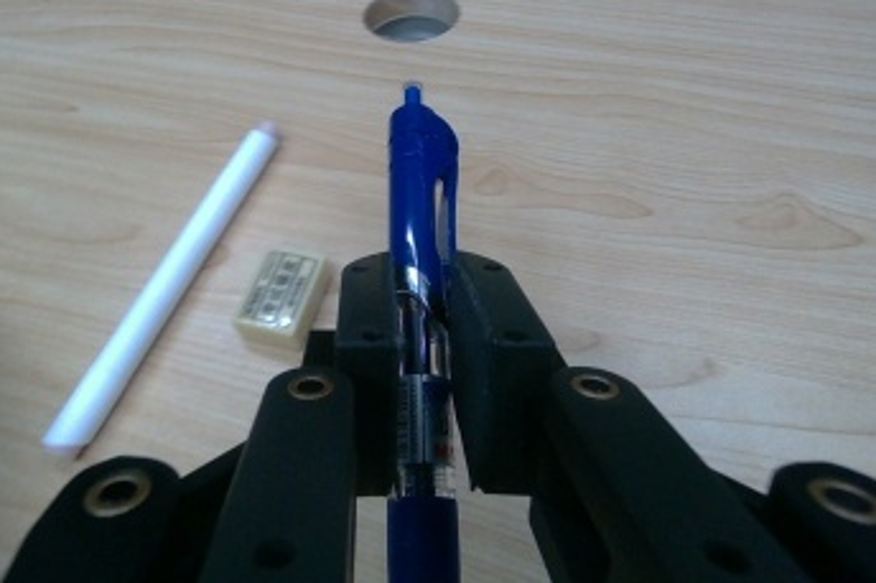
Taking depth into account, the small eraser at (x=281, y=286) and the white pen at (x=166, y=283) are 0.04 m apart.
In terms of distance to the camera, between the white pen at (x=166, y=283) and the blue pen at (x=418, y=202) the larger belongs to the white pen.
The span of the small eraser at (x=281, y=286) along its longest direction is 0.03 m.
